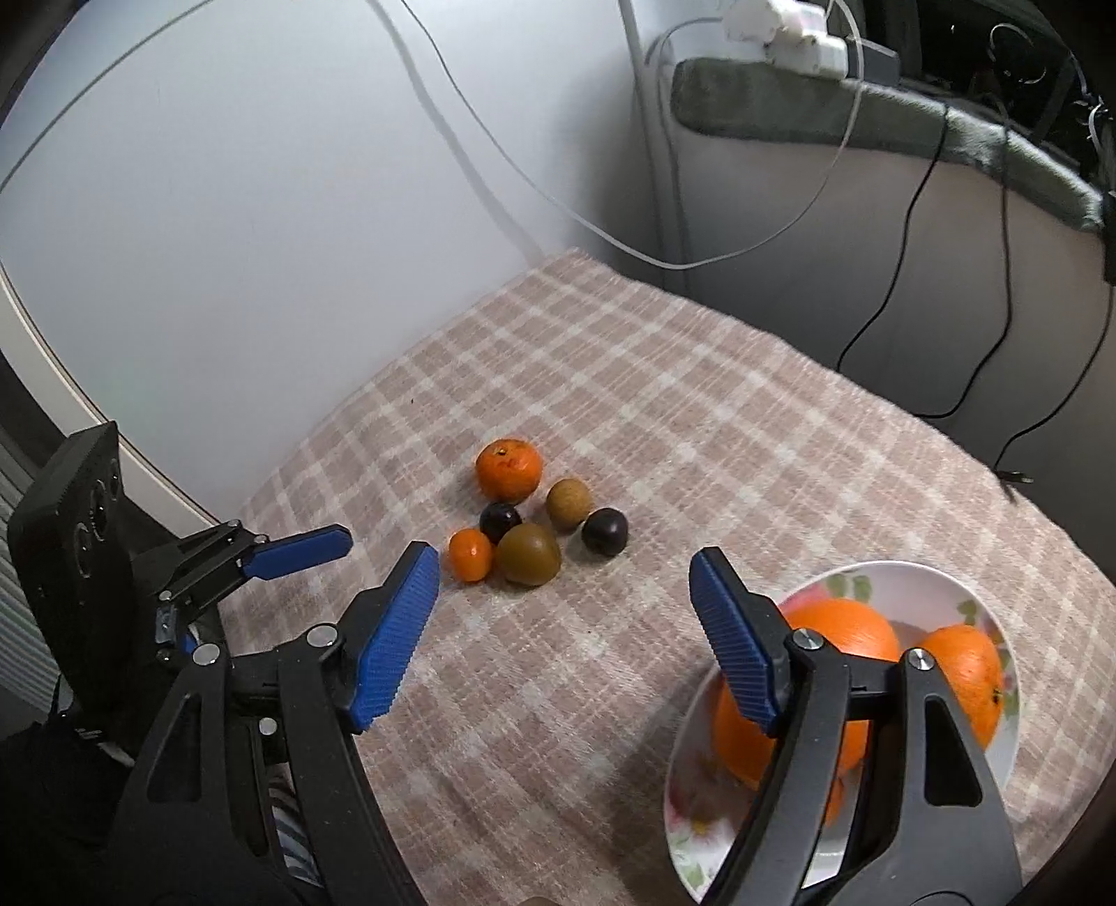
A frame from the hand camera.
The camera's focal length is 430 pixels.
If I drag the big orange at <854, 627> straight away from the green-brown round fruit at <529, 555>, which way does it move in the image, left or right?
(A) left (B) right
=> B
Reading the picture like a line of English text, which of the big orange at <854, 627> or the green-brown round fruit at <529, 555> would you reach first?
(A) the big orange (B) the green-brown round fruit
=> B
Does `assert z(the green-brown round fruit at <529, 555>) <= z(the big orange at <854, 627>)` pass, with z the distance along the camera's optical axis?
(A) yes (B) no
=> B
